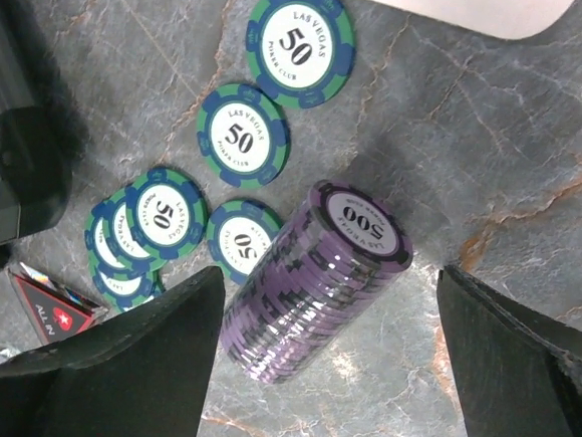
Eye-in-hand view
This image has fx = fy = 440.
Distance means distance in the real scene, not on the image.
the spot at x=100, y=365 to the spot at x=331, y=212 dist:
7.5cm
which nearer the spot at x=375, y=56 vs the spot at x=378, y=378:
the spot at x=375, y=56
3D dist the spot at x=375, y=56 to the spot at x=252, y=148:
5.7cm
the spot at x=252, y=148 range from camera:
16.6cm
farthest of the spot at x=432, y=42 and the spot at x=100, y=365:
the spot at x=432, y=42
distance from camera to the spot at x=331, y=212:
13.0cm
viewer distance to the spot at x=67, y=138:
21.6cm
